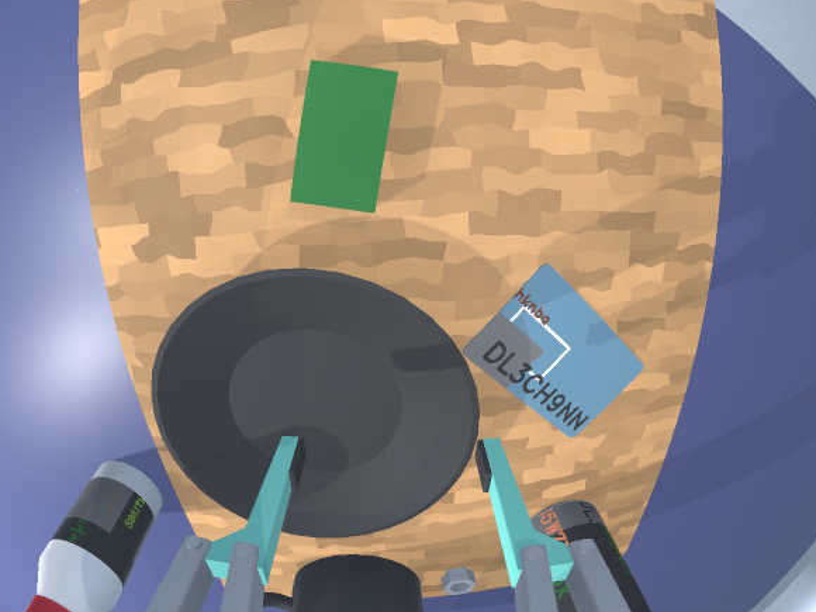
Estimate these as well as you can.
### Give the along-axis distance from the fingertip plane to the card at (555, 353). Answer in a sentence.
Depth-wise, along the approach, the card at (555, 353) lies in front of the fingers by 0.045 meters.

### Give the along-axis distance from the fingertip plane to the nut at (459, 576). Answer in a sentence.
Depth-wise, along the approach, the nut at (459, 576) lies in front of the fingers by 0.036 meters.

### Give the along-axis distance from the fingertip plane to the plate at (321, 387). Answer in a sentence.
Depth-wise, along the approach, the plate at (321, 387) lies in front of the fingers by 0.037 meters.

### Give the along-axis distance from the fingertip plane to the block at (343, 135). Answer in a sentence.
Depth-wise, along the approach, the block at (343, 135) lies in front of the fingers by 0.027 meters.

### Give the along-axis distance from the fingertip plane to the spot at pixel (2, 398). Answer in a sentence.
Depth-wise, along the approach, the spot at pixel (2, 398) lies in front of the fingers by 0.032 meters.

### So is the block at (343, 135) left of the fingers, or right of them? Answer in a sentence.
For alignment with the block at (343, 135), the direction of travel is left.

